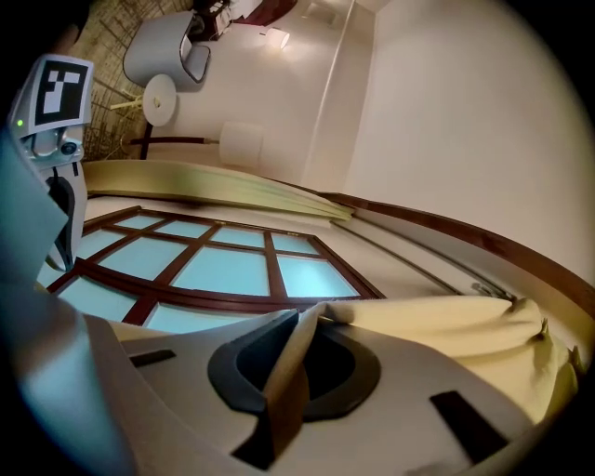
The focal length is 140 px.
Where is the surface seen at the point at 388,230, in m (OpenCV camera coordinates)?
(0.551, -0.052, 0.791)

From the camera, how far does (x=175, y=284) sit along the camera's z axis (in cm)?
23.4

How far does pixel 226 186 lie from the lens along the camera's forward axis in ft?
2.538

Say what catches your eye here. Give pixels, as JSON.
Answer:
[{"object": "curtain", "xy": [447, 325]}]

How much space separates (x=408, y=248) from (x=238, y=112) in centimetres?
190.9

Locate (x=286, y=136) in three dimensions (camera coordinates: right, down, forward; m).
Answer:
(-0.151, -1.187, 1.415)

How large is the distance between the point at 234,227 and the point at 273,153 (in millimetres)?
1192

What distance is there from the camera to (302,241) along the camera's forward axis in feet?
2.484

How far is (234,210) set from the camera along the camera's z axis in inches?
38.62

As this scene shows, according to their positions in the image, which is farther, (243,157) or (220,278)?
(243,157)

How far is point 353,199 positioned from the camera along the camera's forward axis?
868mm

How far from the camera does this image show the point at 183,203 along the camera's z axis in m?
0.807

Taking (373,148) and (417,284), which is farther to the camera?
(373,148)

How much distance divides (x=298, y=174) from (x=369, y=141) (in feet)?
3.037

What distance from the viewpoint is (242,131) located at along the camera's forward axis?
1028 mm

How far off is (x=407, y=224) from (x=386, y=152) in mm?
875

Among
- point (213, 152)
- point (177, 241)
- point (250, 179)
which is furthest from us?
point (213, 152)

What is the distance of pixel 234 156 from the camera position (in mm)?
1139
